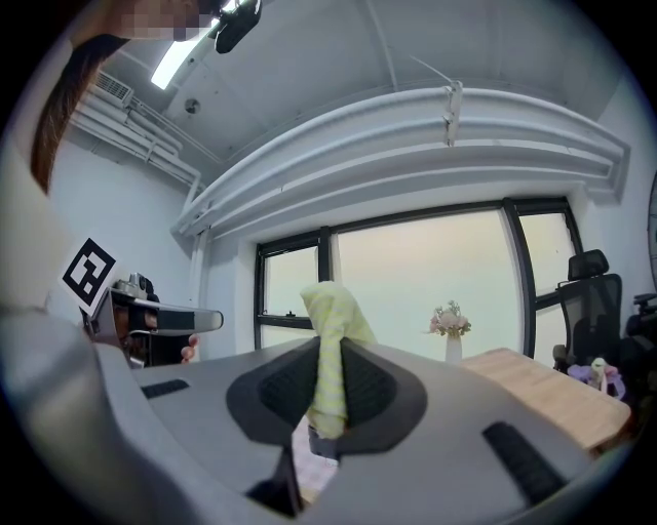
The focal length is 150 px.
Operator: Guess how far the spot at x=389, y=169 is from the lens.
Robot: Its depth is about 1048 mm.
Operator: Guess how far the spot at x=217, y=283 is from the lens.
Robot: Its depth is about 1653 mm.
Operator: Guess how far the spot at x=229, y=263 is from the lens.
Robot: Its depth is about 1615 mm.
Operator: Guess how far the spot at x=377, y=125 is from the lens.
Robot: Its depth is about 686 mm.
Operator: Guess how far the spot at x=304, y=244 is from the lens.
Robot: Its depth is about 1575 mm.
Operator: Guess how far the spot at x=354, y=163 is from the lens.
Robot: Its depth is about 1000 mm.
